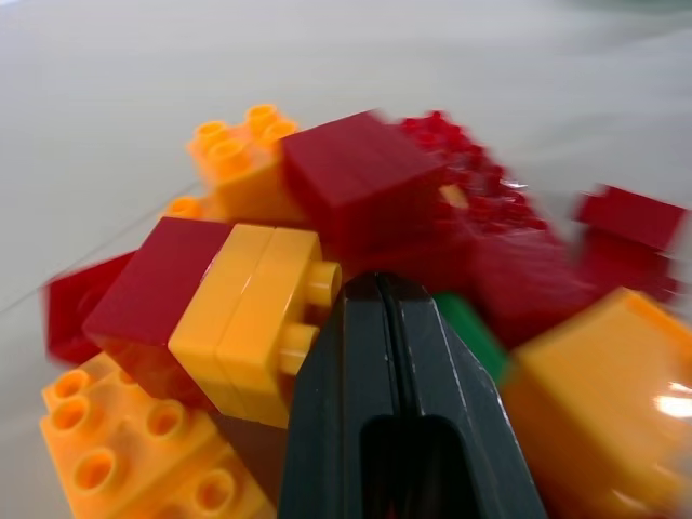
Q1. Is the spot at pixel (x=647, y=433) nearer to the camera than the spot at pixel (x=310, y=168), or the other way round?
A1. the spot at pixel (x=647, y=433)

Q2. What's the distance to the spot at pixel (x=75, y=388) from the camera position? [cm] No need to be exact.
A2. Around 11 cm.

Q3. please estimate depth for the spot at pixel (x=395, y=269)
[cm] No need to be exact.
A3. Maybe 10 cm.

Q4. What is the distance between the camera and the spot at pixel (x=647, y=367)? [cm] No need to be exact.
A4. It's about 8 cm away.

